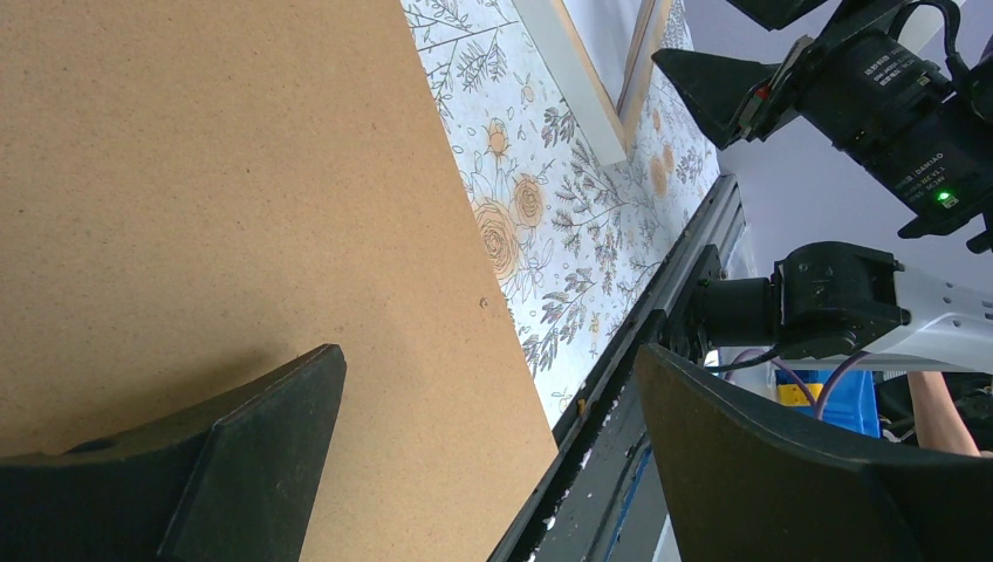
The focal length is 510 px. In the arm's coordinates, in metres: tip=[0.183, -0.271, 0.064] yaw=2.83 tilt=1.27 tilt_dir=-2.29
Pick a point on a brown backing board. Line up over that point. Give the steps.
Brown backing board: pixel (239, 225)
Spot straight below the gripper: (372, 355)
Gap right in the picture ≈ -0.052 m
Gap up in the picture ≈ 0.036 m
Picture right, in the arm's axes = (cos(yaw), sin(yaw)) = (cos(2.83), sin(2.83)) = (-0.952, 0.307)
Picture up, in the arm's axes = (-sin(yaw), cos(yaw)) = (-0.307, -0.952)
Move = gap right × picture right + gap up × picture up = -0.052 × (-0.952, 0.307) + 0.036 × (-0.307, -0.952) = (0.038, -0.050) m
New position = tip + move = (0.183, -0.271) + (0.038, -0.050) = (0.221, -0.321) m
Length of the move = √(0.038² + (-0.050)²) = 0.063 m
Lined up before moving (within 0.02 m)? 0.063 ≥ 0.02, so no
